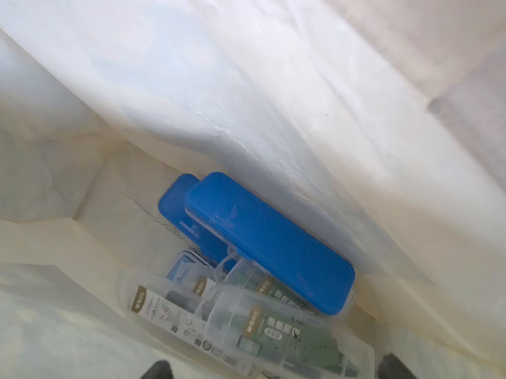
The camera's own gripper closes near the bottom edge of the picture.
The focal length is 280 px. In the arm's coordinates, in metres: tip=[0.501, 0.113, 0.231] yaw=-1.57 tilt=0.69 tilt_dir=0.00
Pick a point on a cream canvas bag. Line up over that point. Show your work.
Cream canvas bag: at (440, 93)
Going straight down, the gripper lands at: (275, 322)
Gap right in the picture ≈ 0.032 m
Gap up in the picture ≈ 0.063 m
Picture right, in the arm's axes = (cos(yaw), sin(yaw)) = (cos(-1.57), sin(-1.57)) = (0.001, -1.000)
Picture up, in the arm's axes = (-sin(yaw), cos(yaw)) = (1.000, 0.001)
Move = gap right · picture right + gap up · picture up = 0.032 · (0.001, -1.000) + 0.063 · (1.000, 0.001) = (0.063, -0.032) m
New position = tip + move = (0.501, 0.113) + (0.063, -0.032) = (0.564, 0.081) m
Length of the move = √(0.063² + (-0.032)²) = 0.071 m
Lined up to begin with (within 0.02 m)? 0.071 ≥ 0.02, so no
